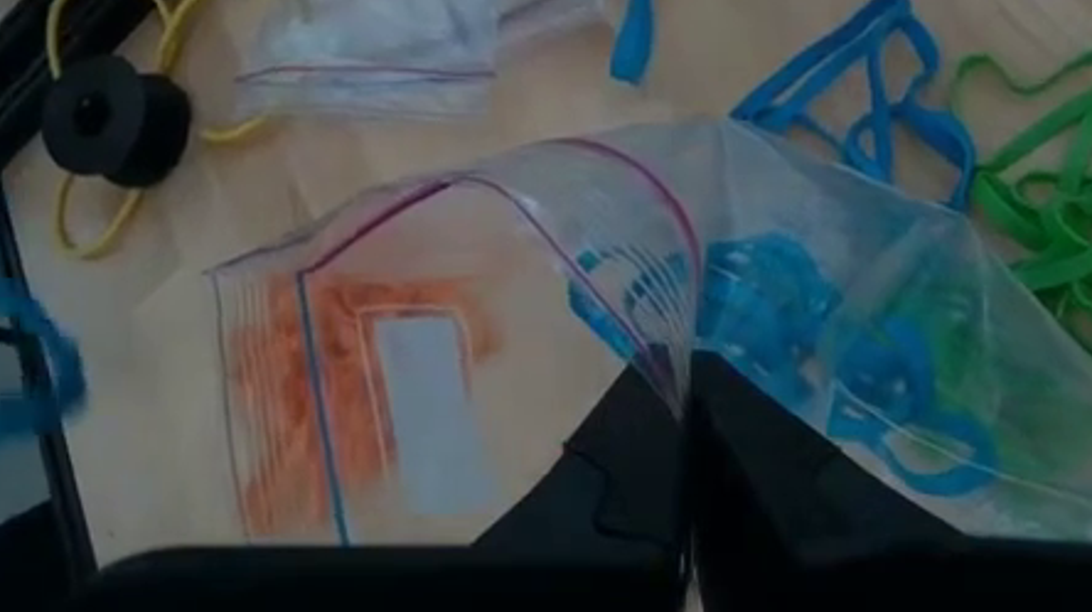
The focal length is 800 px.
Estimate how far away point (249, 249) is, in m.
0.410
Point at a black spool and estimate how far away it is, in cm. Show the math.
Position in the image: (116, 111)
Edge pixels: (45, 101), (185, 140)
Apparent size = √((185 - 45)² + (140 - 101)²) = 145 px
Real size ≈ 7.6 cm
Depth = focal length × real size / apparent size = 800 × 7.6 / 145 = 41.9 cm
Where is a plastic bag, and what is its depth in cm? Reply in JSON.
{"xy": [419, 369], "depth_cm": 34.9}
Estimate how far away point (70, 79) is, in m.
0.431
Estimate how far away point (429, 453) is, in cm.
33.9
